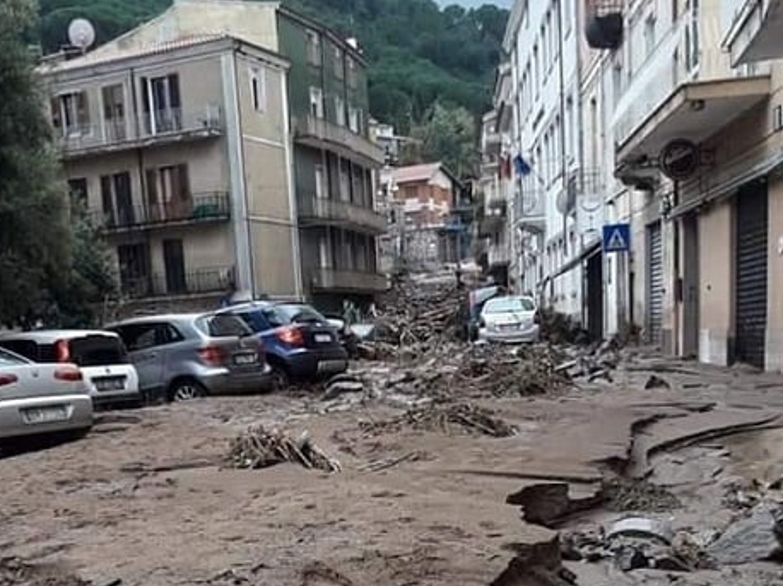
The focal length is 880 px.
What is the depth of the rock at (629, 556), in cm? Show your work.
Edge pixels: (613, 559), (648, 559)
Physical span ≈ 19.5 cm
Span in the image = 648 - 613 = 35 px
Distance = focal length · physical span / span in the image = 880 · 19.5 / 35 = 490.3 cm
